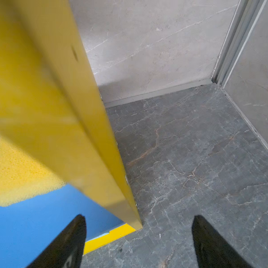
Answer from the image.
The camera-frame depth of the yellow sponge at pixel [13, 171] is 13.7 cm.
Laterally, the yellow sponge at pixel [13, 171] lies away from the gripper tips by 11.8 cm left.
